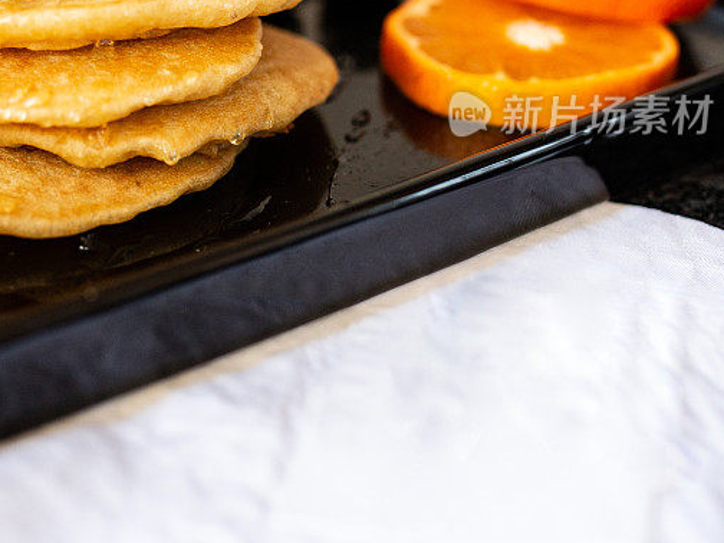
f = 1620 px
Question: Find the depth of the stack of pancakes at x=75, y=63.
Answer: That's 29.6 cm.

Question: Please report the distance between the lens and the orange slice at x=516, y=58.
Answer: I'd say 35.2 cm.

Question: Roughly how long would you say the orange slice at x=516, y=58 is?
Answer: Maybe 6.4 cm.

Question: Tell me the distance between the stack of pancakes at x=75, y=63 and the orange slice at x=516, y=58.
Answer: About 10.7 cm apart.

